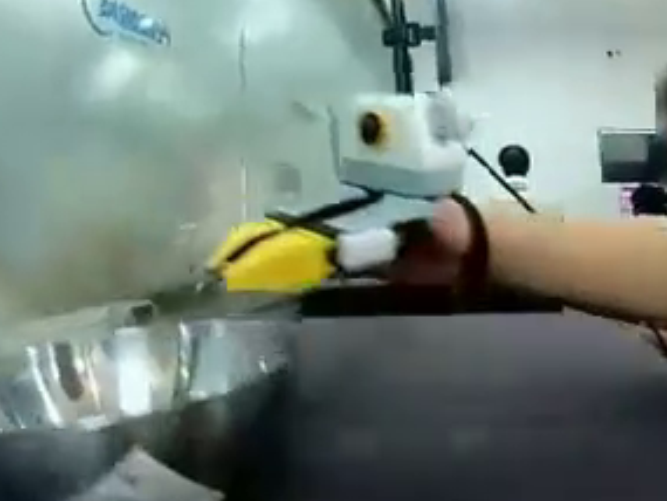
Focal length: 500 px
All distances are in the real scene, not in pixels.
A straight line from the spot at pixel (445, 436) to the spot at pixel (136, 429) would be 24 cm long.
The nearer to the camera, of the spot at pixel (26, 10) and the spot at pixel (401, 57), is the spot at pixel (26, 10).
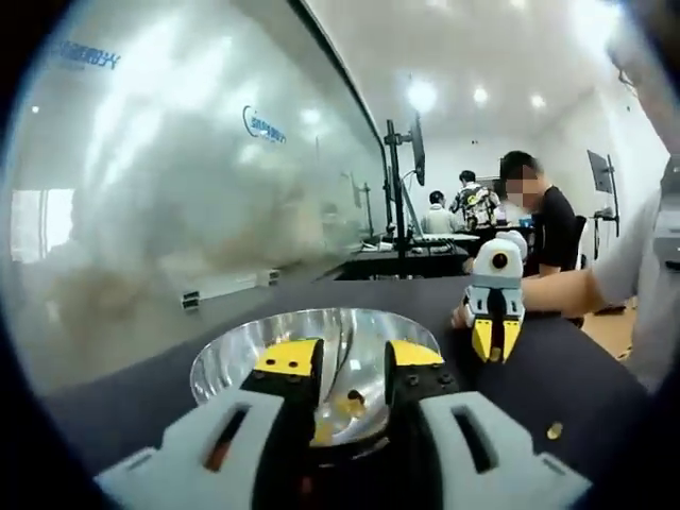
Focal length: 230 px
A straight line from the spot at pixel (381, 253) to the spot at pixel (339, 116) would be 105 cm long.
The nearer to the camera, of the spot at pixel (438, 75) and the spot at pixel (381, 253), is the spot at pixel (381, 253).
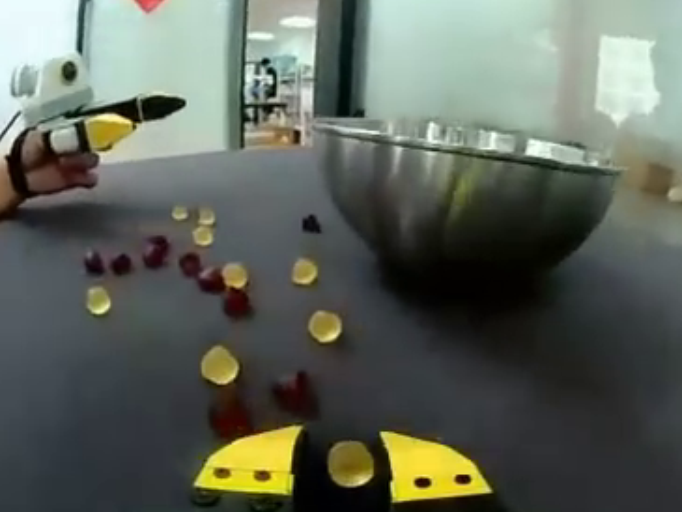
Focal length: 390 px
A straight line from the spot at pixel (195, 6) to the spot at pixel (636, 268) would be 191 cm long.
The nearer to the camera, of the spot at pixel (208, 337) and the spot at pixel (195, 6), is the spot at pixel (208, 337).
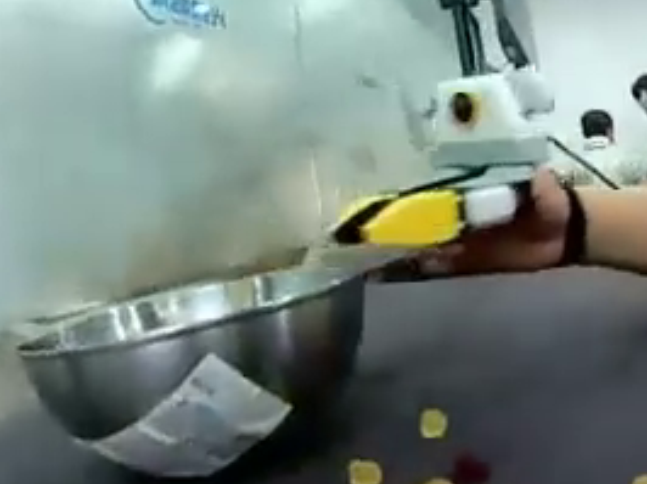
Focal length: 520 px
A straight line from the spot at pixel (531, 290) to the spot at pixel (626, 458) would be 45 cm long.
The nearer to the camera, of the spot at pixel (422, 237) and the spot at pixel (626, 458), is the spot at pixel (626, 458).
